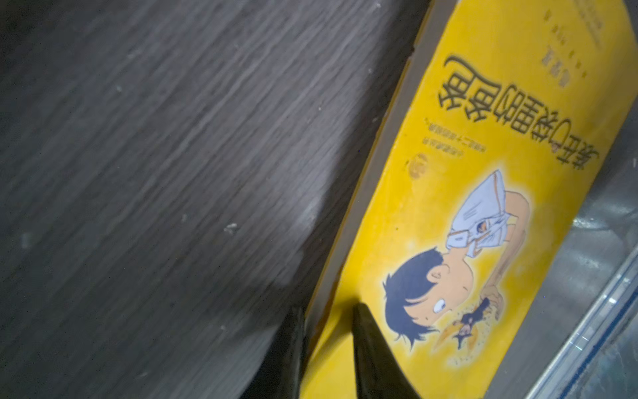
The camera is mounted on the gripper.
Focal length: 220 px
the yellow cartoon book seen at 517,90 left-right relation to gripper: Right.
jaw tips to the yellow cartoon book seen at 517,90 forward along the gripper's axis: 4.1 centimetres.
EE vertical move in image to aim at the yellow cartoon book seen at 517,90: Up.
